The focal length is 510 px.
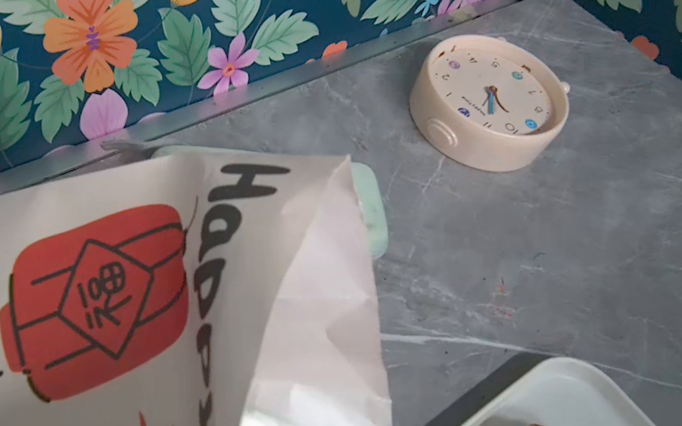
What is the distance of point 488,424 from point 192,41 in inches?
13.41

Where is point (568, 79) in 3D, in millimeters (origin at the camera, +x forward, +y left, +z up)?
(589, -217, 123)

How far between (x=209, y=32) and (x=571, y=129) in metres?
0.349

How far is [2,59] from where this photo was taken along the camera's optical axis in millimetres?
305

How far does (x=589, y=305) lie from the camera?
427 millimetres

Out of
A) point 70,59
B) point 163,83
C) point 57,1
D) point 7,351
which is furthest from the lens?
point 163,83

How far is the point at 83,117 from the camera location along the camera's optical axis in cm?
38.0

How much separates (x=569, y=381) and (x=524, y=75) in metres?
0.267

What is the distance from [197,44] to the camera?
1.364 ft

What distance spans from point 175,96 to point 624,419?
0.398 meters

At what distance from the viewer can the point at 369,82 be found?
1.667 feet

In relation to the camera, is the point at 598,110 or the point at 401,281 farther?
the point at 598,110

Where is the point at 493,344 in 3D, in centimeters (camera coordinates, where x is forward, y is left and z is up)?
(38.1, -10.0, -8.7)

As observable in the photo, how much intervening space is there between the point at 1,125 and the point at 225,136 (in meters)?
0.173

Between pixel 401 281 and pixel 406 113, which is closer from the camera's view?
pixel 401 281

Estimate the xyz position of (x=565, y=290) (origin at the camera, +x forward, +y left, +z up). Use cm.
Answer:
(42.9, -16.1, -5.7)

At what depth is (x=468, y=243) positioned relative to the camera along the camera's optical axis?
429 millimetres

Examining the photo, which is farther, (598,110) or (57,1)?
(598,110)

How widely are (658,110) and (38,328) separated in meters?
0.616

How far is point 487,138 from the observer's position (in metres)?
0.455

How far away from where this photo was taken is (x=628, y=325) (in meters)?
0.426

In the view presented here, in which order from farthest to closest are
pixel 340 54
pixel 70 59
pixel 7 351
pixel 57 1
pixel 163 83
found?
pixel 340 54
pixel 163 83
pixel 70 59
pixel 57 1
pixel 7 351

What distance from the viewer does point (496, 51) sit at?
53.1cm
